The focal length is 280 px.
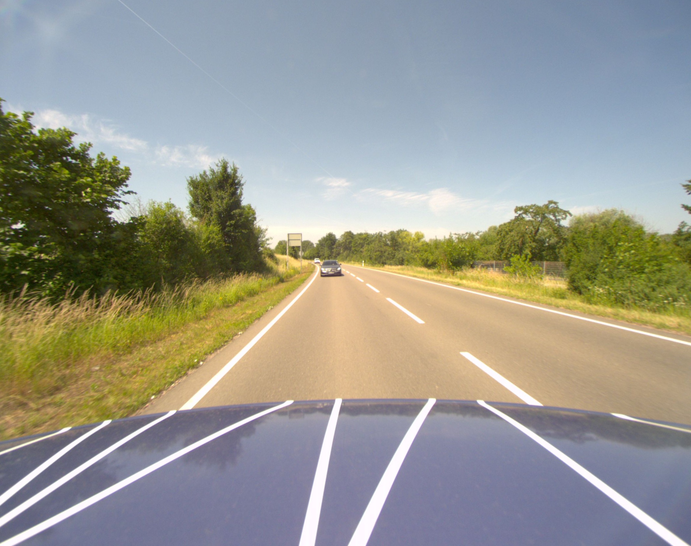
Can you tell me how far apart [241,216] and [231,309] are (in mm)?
9932

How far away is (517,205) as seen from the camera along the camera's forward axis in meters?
27.4

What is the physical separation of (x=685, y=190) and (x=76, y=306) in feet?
152

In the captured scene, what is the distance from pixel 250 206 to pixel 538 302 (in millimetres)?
19780

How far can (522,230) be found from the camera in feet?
89.2

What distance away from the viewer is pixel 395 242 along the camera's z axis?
6940 centimetres

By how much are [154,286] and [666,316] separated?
15.1 meters

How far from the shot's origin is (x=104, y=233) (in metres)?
7.74

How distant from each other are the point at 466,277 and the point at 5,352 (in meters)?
18.9

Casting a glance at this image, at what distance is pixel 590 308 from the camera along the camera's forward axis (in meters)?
8.83

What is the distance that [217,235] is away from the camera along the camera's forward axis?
16010mm

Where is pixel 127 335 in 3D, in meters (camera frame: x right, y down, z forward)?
(-4.17, 1.19, 5.22)

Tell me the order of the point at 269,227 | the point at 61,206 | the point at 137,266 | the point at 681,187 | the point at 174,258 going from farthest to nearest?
1. the point at 681,187
2. the point at 269,227
3. the point at 174,258
4. the point at 137,266
5. the point at 61,206

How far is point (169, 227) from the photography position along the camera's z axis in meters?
11.1

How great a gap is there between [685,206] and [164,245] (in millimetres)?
44535

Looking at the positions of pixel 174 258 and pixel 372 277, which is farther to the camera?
pixel 372 277

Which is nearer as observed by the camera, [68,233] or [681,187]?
[68,233]

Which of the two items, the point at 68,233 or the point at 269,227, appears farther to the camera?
the point at 269,227

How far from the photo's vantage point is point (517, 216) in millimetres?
28782

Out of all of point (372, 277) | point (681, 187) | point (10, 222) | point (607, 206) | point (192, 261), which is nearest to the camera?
point (10, 222)

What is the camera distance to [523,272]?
535 inches

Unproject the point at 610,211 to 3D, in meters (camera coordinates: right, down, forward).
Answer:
(47.88, -11.24, 50.83)

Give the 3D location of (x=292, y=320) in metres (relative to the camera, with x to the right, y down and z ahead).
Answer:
(-1.50, 1.31, 7.75)
